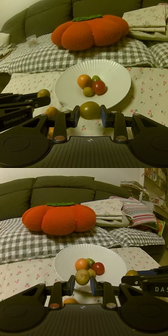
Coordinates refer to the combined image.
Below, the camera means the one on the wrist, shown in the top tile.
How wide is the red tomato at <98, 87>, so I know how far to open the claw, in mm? Approximately 35 mm.
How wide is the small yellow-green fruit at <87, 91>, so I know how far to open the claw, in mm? Approximately 28 mm.
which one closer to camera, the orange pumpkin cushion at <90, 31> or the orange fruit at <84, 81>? Pretty sure it's the orange fruit.
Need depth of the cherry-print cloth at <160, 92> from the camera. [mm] It's roughly 252 mm from the lens.
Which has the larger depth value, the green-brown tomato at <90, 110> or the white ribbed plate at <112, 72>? The white ribbed plate is the more distant one.
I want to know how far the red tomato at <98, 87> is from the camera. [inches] That's 10.8 in.
